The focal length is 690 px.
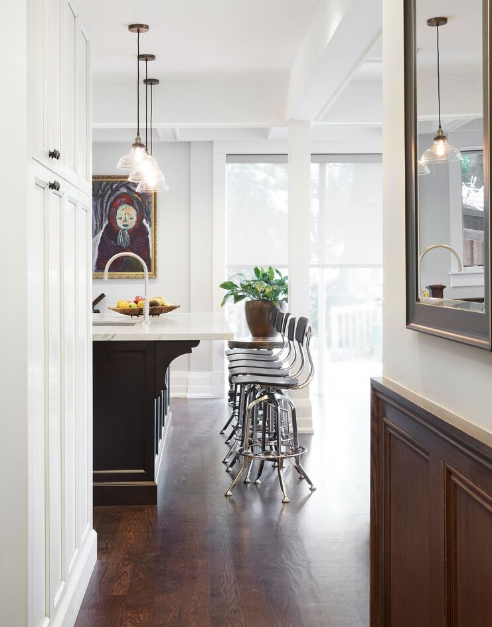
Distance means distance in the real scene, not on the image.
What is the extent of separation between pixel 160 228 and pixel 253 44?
9.68 ft

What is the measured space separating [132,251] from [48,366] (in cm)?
527

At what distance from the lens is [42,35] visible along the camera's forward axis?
2.03 metres

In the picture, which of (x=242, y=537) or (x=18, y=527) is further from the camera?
(x=242, y=537)

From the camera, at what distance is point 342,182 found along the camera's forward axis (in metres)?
7.47

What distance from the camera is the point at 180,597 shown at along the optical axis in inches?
104

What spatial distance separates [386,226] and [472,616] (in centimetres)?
107

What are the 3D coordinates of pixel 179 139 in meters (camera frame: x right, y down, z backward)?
(-0.67, -1.76, -6.95)

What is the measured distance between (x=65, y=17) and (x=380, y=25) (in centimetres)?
180

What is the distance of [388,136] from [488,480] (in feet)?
3.58

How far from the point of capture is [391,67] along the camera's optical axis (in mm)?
1943

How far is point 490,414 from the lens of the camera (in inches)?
49.6

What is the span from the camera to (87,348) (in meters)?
2.90

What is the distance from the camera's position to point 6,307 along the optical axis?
180cm

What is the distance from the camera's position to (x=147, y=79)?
5467mm

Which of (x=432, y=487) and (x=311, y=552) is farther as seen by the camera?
(x=311, y=552)

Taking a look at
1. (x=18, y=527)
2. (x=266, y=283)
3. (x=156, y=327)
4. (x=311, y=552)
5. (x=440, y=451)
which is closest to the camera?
(x=440, y=451)

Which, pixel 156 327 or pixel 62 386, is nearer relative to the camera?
pixel 62 386

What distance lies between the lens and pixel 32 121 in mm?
1890

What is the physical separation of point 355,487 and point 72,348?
223 centimetres

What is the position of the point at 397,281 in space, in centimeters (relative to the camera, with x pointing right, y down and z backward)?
(41, -9, -189)

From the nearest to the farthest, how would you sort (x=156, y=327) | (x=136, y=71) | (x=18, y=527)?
(x=18, y=527) → (x=156, y=327) → (x=136, y=71)

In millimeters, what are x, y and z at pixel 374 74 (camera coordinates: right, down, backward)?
(1006, -1875, -5447)
